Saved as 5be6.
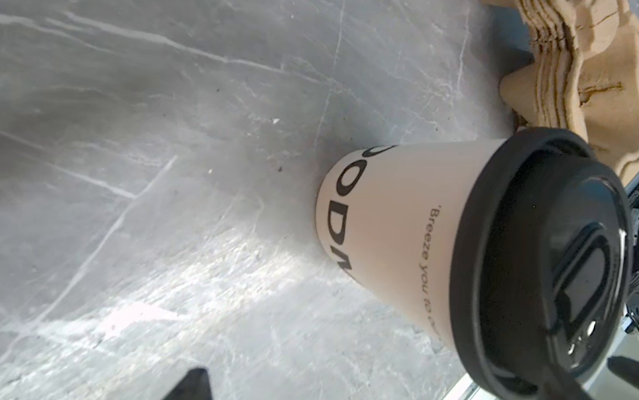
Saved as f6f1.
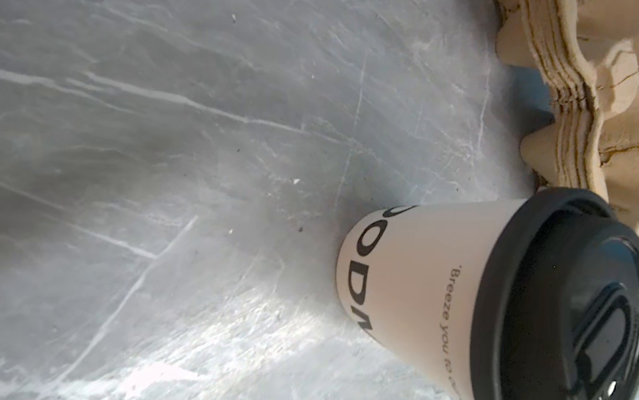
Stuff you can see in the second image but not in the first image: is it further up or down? Up.
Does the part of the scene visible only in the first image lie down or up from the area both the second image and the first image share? Down.
